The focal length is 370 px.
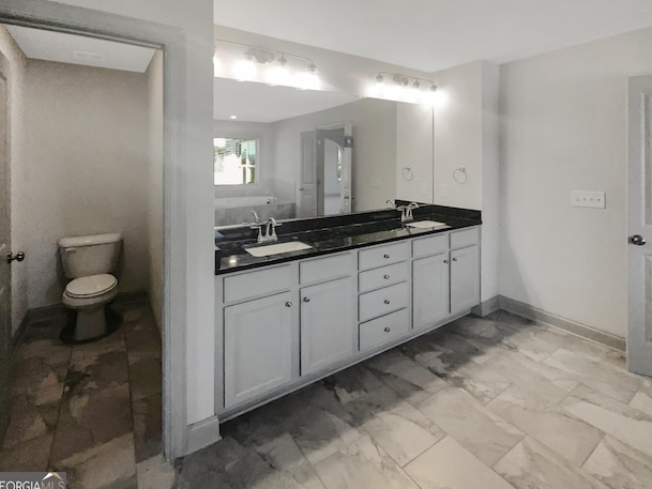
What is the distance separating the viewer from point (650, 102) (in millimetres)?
2232

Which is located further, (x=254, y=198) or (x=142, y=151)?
(x=142, y=151)

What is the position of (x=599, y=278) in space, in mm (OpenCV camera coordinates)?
(2109, 264, 2793)

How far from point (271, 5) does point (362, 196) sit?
1.61 meters

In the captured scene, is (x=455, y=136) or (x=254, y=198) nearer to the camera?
(x=254, y=198)

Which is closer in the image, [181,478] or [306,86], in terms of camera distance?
[181,478]

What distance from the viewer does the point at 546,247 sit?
3.09 metres

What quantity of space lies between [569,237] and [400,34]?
2.05 meters

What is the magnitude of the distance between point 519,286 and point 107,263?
3.74 meters

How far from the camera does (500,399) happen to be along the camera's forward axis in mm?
2142

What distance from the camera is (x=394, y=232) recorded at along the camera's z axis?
9.11 ft

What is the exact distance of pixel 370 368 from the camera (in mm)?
2497

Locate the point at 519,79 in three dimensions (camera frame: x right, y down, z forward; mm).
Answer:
(1669, -1420, 3107)

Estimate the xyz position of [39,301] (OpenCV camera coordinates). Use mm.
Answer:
(-2541, 501, 3288)

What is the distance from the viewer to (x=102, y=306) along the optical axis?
3022mm

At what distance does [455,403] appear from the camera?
2.11 metres

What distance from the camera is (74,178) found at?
338 centimetres

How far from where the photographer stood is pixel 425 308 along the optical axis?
2.86m

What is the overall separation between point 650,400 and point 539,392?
61cm

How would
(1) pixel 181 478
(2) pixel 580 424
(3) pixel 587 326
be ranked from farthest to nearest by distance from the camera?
(3) pixel 587 326
(2) pixel 580 424
(1) pixel 181 478

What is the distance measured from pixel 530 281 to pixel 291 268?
2.35m

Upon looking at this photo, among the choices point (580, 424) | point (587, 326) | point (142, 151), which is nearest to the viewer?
point (580, 424)

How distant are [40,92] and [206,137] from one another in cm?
256
